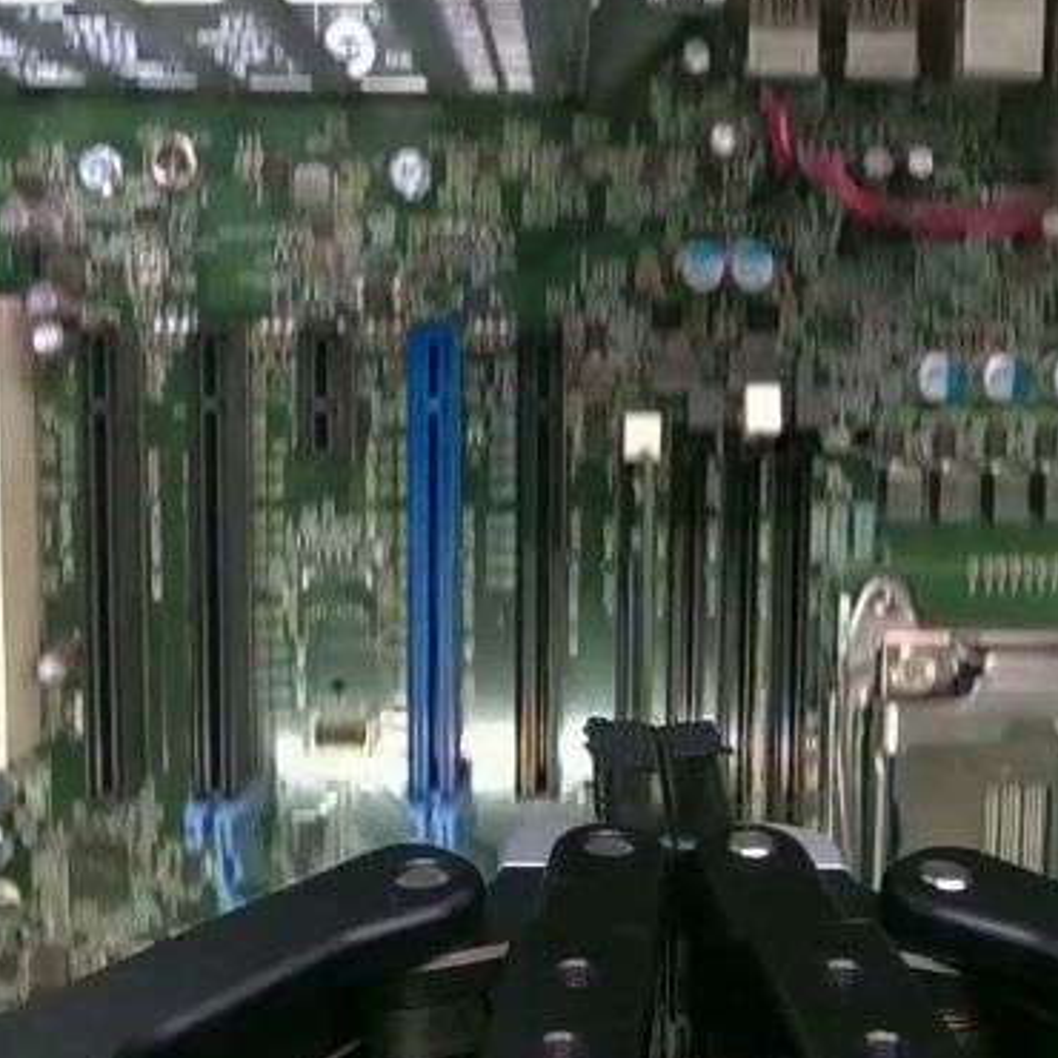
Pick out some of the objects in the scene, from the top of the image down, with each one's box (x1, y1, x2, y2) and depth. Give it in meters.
blue capacitor: [678, 237, 726, 295]; 0.212 m
blue capacitor: [729, 240, 775, 295]; 0.211 m
blue expansion slot: [406, 320, 469, 852]; 0.219 m
black expansion slot: [192, 326, 257, 798]; 0.212 m
black expansion slot: [77, 329, 154, 798]; 0.210 m
black expansion slot: [515, 332, 569, 798]; 0.216 m
blue capacitor: [915, 352, 964, 406]; 0.216 m
black memory slot: [763, 435, 815, 824]; 0.218 m
black memory slot: [666, 435, 709, 723]; 0.222 m
black memory slot: [718, 440, 763, 809]; 0.221 m

